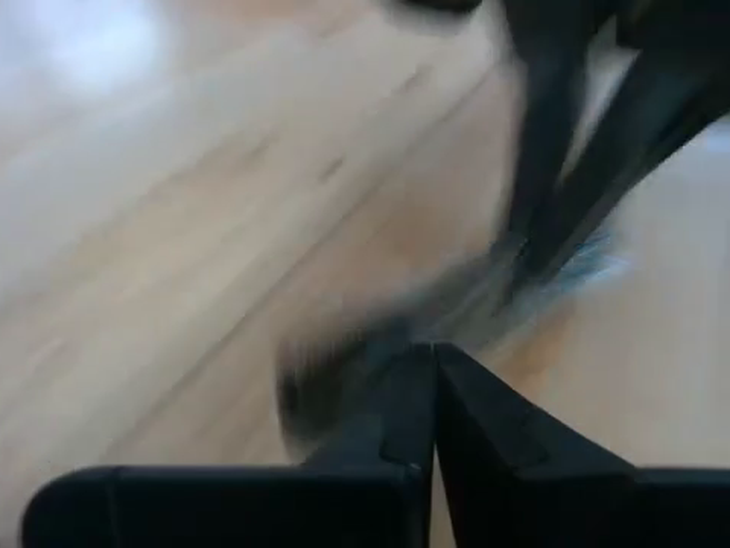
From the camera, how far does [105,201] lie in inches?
5.94

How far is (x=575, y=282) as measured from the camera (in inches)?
5.89

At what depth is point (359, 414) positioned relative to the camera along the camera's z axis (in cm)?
7.1

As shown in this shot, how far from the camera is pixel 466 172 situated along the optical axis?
0.18 meters

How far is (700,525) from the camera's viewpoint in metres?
0.03

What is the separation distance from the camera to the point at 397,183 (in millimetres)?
173

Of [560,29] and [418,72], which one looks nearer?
[560,29]

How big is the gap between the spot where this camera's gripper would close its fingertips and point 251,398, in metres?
0.04

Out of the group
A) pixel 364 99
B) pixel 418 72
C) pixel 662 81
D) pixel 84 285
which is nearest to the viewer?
pixel 662 81

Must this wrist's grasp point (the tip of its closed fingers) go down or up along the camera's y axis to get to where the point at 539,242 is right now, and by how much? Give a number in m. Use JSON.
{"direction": "up", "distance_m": 0.028}

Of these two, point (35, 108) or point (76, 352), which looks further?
point (35, 108)

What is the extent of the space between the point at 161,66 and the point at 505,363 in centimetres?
17.5

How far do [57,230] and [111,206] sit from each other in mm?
16

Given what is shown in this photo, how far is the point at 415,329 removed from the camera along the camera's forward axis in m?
0.13

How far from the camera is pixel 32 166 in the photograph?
0.514 feet

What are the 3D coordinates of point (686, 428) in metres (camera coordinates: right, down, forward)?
(0.084, 0.040, 0.122)

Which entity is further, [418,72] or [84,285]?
[418,72]

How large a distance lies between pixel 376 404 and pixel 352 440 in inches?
0.48

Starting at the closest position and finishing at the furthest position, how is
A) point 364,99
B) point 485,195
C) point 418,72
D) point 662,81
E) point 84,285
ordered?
1. point 662,81
2. point 84,285
3. point 485,195
4. point 364,99
5. point 418,72

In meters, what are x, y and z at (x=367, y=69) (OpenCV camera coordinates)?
(0.001, -0.091, 0.221)

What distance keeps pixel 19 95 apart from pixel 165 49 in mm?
58

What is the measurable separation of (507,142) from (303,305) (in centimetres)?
11.7

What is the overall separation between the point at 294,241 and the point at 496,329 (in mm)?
64

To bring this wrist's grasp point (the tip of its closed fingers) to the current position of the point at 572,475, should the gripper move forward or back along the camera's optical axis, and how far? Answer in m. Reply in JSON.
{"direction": "back", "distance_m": 0.065}

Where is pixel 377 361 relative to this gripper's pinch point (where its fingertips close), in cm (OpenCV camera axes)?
(-1.3, 0.1, 1.2)

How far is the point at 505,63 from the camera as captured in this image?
24.4 centimetres

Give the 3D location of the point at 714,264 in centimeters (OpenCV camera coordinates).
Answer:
(12.4, -0.4, 16.6)
